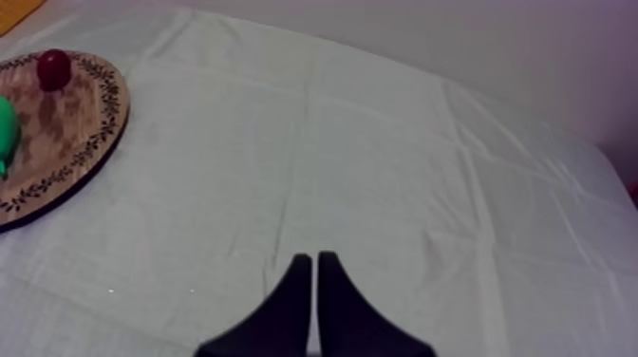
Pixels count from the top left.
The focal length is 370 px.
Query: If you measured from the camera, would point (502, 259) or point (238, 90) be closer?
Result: Point (502, 259).
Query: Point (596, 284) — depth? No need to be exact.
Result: 14 inches.
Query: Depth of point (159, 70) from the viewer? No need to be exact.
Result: 18 inches.
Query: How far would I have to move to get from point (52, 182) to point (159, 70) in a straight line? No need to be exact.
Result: 9 inches.
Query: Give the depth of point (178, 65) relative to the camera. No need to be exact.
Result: 18 inches.
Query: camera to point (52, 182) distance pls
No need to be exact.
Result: 11 inches.
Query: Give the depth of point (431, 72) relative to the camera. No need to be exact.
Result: 24 inches.
